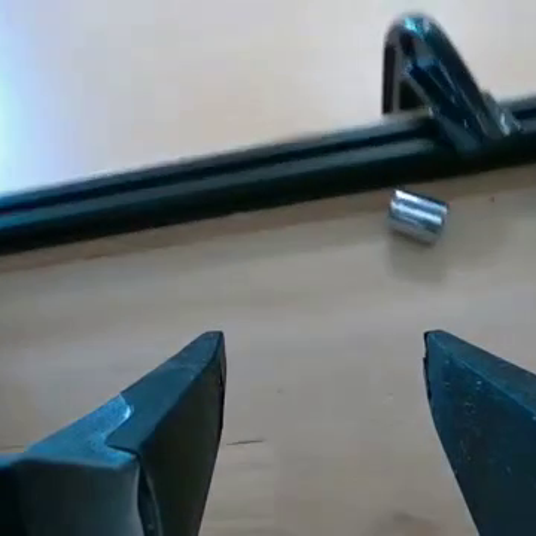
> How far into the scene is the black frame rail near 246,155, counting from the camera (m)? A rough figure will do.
around 0.21 m
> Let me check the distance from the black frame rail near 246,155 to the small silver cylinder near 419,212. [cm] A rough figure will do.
around 8 cm
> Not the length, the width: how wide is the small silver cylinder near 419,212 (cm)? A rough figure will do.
around 2 cm
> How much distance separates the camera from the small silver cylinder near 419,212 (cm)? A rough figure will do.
around 19 cm
